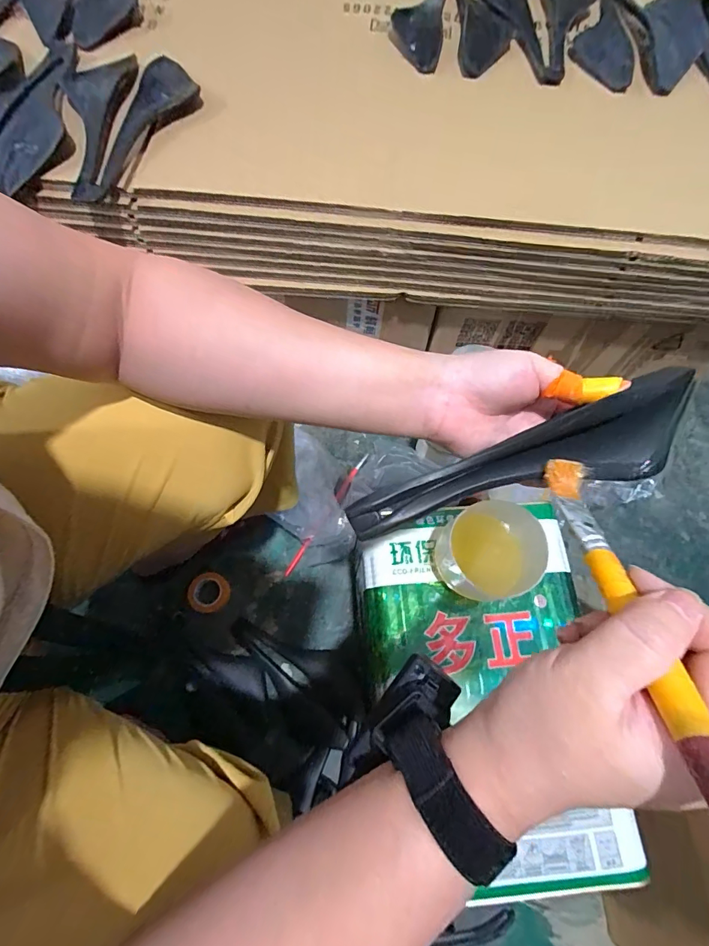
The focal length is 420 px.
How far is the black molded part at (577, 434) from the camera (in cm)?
27.1
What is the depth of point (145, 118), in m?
0.429
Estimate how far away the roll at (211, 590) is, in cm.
67.5
